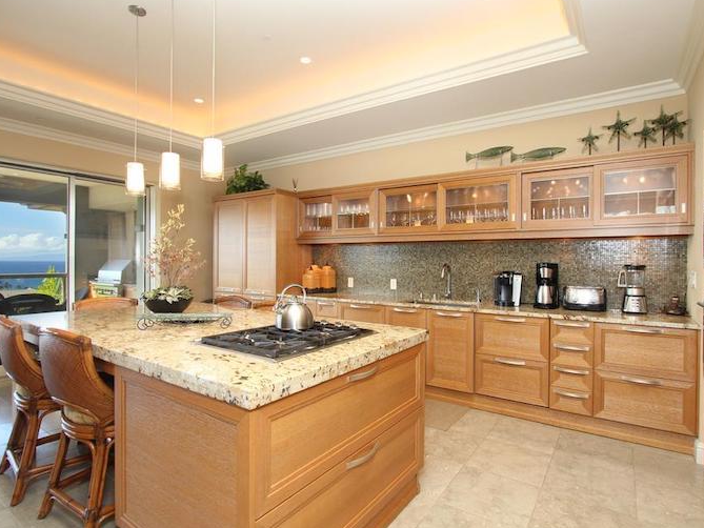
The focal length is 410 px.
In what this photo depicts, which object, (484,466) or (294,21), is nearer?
(484,466)

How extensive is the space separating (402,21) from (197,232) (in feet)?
13.0

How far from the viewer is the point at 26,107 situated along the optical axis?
3691 millimetres

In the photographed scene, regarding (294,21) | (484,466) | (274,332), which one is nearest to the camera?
(274,332)

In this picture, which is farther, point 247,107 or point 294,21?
point 247,107

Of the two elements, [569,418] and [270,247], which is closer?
[569,418]

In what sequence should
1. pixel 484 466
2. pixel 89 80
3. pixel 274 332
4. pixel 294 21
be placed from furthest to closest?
pixel 89 80 > pixel 294 21 > pixel 484 466 > pixel 274 332

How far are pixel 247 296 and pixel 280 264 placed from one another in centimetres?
64

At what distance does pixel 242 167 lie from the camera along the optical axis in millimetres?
5179

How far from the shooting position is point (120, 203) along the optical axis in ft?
16.7

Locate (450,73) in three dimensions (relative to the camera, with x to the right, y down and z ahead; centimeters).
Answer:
(77, -148, 314)

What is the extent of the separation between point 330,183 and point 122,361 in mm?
3721

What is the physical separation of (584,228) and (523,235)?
17.9 inches

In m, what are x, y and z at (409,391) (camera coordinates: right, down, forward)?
(0.29, 0.64, 2.03)

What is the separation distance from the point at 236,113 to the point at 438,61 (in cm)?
254

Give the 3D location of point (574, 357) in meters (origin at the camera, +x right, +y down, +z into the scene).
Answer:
(1.64, 0.69, 2.96)

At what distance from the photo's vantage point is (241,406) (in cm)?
117

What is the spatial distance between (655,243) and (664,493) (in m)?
1.84

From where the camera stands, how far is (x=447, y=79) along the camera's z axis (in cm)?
319

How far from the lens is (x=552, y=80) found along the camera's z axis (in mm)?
3070

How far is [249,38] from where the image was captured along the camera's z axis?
3212 millimetres

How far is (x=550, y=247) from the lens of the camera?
140 inches

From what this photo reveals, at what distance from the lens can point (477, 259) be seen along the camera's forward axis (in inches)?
155
